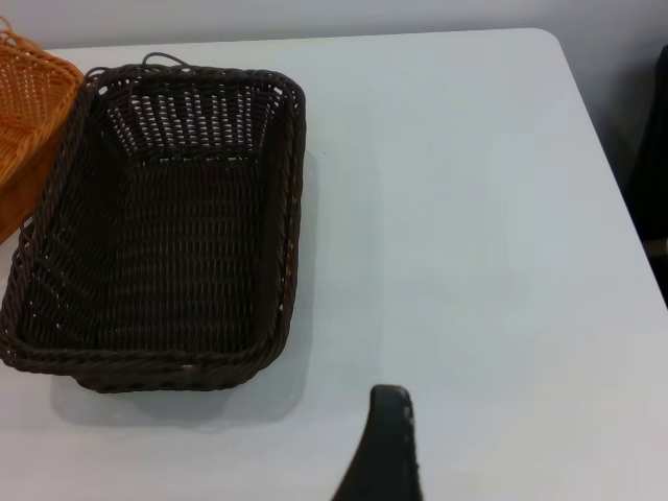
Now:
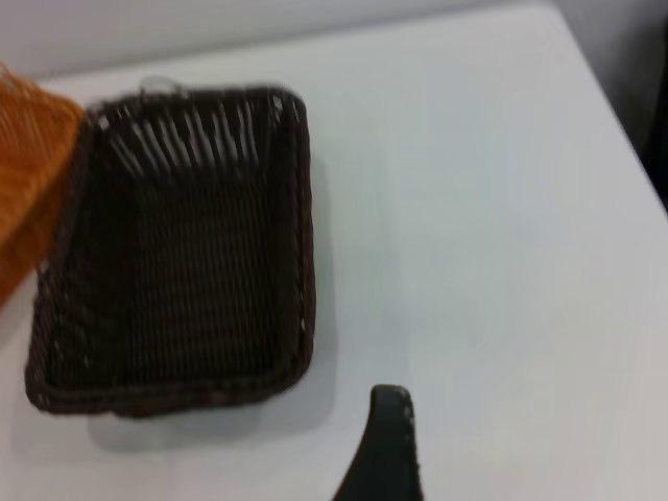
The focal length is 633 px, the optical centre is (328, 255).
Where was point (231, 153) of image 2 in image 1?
[225, 137]
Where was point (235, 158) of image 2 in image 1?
[229, 141]
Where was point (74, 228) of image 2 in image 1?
[61, 190]
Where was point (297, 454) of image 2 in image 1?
[261, 441]
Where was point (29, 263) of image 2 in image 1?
[9, 223]
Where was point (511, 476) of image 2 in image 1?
[472, 484]
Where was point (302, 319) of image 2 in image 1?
[282, 305]
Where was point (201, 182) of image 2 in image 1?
[194, 163]
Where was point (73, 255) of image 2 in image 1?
[57, 217]
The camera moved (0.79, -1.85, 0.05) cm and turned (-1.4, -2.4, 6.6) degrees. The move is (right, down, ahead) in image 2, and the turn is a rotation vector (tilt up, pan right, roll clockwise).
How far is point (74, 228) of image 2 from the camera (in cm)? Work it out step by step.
In image 1: (61, 190)
Lens distortion: small
With the camera's turn undone = (61, 190) rotated by (1.4, 2.4, -6.6) degrees = (85, 205)
Shift in y = 205 − 228 = -23 px
Pixels from centre = 205 − 255 = -50 px
Depth = (focal length × move down − pixels from centre × move ahead) ÷ shift = (633 × (-1.85) − (-50) × 0.05) ÷ (-23) = (-1171.05 − (-2.5)) ÷ (-23) = -1168.55 ÷ (-23) = 50.8 cm
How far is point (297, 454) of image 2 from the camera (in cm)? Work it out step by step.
In image 1: (261, 441)
Lens distortion: small
With the camera's turn undone = (261, 441) rotated by (1.4, 2.4, -6.6) degrees = (309, 429)
Shift in y = 429 − 454 = -25 px
Pixels from centre = 429 − 255 = 174 px
Depth = (focal length × move down − pixels from centre × move ahead) ÷ shift = (633 × (-1.85) − 174 × 0.05) ÷ (-25) = (-1171.05 − 8.7) ÷ (-25) = -1179.75 ÷ (-25) = 47.2 cm
